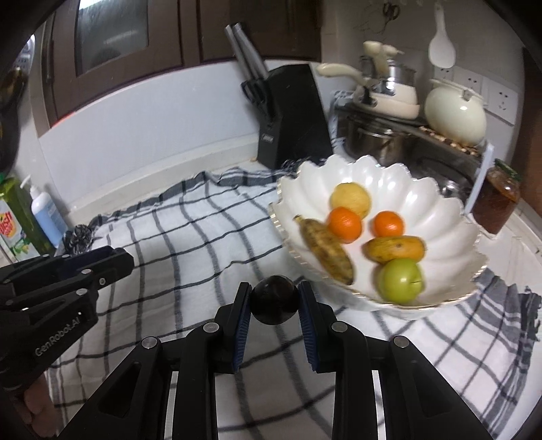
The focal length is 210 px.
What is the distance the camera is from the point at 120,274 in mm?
125

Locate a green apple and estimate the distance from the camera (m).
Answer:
(399, 281), 0.169 m

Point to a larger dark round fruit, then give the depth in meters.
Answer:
[275,302], 0.108 meters

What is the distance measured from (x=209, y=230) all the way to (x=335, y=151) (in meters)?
0.41

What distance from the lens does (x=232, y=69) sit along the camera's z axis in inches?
13.68

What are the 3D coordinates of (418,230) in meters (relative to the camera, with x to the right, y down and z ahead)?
(0.227, -0.003, 0.274)

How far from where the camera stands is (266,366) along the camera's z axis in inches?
6.44

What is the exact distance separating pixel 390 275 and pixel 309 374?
12.1 cm

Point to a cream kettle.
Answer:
(454, 115)

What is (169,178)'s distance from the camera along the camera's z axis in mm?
419

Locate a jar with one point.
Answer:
[496,199]

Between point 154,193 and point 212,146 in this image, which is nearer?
point 154,193

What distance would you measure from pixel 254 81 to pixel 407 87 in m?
0.35

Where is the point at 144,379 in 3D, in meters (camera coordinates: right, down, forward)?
(-0.039, 0.044, 0.042)

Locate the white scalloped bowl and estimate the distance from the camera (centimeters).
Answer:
(437,216), 25.9 centimeters

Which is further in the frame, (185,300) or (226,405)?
(185,300)

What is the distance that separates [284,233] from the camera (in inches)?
8.18

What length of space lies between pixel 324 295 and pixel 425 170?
369 mm

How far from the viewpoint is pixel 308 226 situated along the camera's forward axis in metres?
0.24

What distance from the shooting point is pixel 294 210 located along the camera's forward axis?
27.4 centimetres

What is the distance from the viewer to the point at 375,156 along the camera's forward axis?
437 millimetres

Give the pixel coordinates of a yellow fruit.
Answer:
[349, 199]

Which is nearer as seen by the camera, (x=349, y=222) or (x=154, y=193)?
(x=349, y=222)
